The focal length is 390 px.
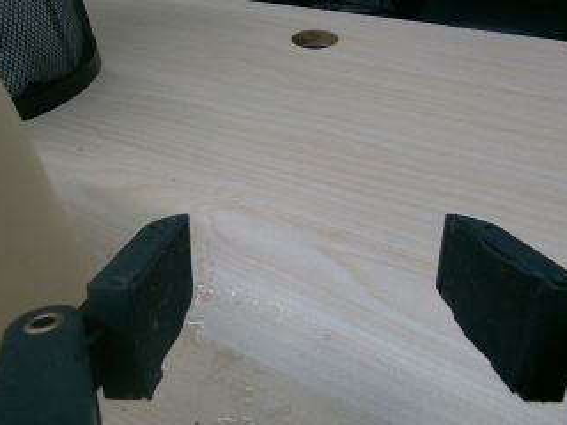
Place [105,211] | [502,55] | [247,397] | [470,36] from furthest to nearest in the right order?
[470,36]
[502,55]
[105,211]
[247,397]

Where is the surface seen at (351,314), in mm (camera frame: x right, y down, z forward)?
(32, 48, 182)

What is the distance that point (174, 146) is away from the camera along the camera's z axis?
0.28 meters

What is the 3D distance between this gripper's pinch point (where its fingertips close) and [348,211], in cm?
12.0

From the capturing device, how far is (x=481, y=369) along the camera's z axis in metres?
0.16

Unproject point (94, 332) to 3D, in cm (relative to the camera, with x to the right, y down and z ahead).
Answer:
(-3.3, 2.1, 6.6)

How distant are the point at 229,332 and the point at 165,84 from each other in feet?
0.83

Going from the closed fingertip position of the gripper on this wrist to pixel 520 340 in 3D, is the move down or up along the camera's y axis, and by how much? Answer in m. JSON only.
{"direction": "down", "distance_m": 0.017}

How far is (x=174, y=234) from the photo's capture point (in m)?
0.09

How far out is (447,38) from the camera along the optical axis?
394 millimetres

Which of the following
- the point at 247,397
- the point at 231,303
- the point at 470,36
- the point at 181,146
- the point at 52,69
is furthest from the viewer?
the point at 470,36

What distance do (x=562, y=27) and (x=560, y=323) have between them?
3.593ft

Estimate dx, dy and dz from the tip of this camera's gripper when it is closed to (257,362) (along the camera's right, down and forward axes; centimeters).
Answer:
(-1.9, 5.9, 5.5)

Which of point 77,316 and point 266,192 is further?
point 266,192

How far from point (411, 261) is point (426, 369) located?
57mm

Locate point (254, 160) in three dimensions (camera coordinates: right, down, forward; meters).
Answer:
(-0.020, -0.036, 0.264)

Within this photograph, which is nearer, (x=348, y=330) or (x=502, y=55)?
(x=348, y=330)

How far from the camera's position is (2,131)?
11.6 centimetres

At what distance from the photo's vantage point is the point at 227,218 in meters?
0.23

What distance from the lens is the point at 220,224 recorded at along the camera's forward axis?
0.22 m

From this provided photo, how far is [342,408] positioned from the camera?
15.3 cm

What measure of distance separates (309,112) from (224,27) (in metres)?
0.20

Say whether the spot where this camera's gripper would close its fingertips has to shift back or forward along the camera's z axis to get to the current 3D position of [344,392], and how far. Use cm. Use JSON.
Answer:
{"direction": "forward", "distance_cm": 4.5}

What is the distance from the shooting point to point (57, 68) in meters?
0.32

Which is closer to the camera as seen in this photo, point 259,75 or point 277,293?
point 277,293

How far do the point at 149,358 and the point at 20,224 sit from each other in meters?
0.08

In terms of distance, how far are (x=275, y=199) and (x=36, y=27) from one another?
0.23 metres
